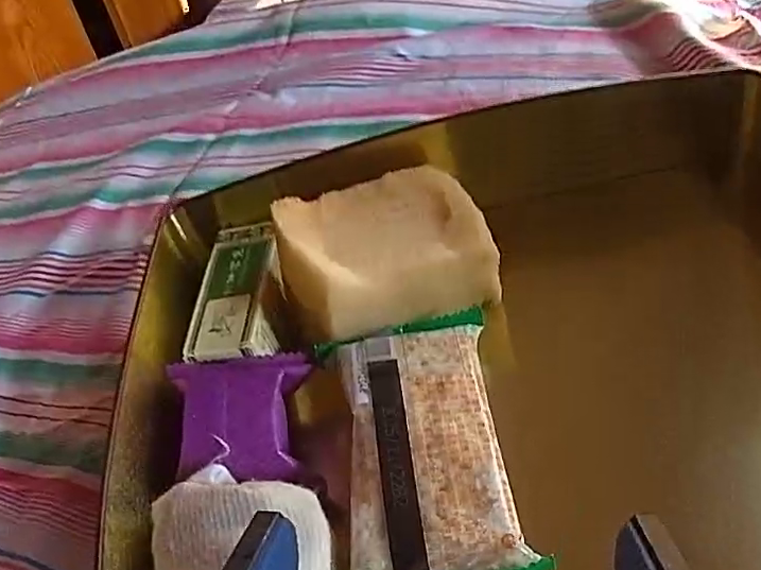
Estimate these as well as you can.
Operator: To shift a zoomed-in viewing window from the snack bar over to the green packet near (230, 306), would the window move left or right?
Robot: left
Operator: If the arm adds an item to the right end of the row formed by the yellow sponge and the gauze roll, which one does it go next to, the gauze roll or the yellow sponge?
Robot: the yellow sponge
Operator: What sign is the green packet near (230, 306)'s horizontal offset from centre if rightward counts as positive, positive or negative?
Robot: negative
Operator: Which side of the image, left or right, is nearer to the gauze roll?
Robot: left
Operator: To crop the green packet near (230, 306) out of the photo while keeping the gauze roll, which edge should you trim from: bottom or top?
Robot: top
